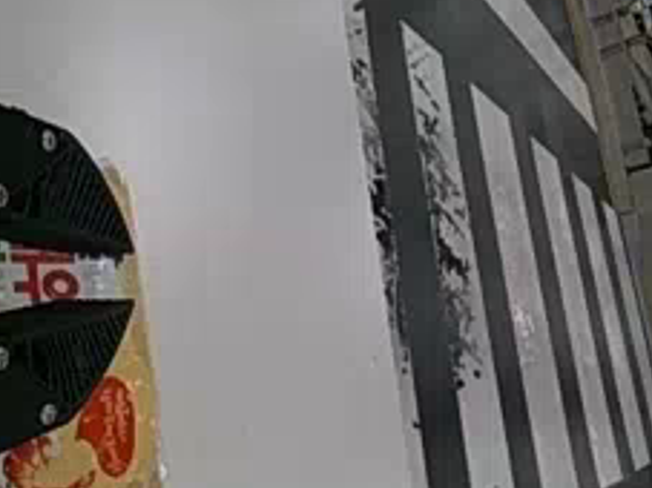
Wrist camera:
For pixel (248, 285) versus the snack bag at (133, 483), the deeper object is pixel (248, 285).
The distance from the snack bag at (133, 483) to pixel (397, 348) is 1.85 m.
From the viewpoint of this photo, pixel (573, 245) is 4.36 m away.
Seen from the camera, pixel (504, 10) lies further off than pixel (610, 452) by about 0.58 m.
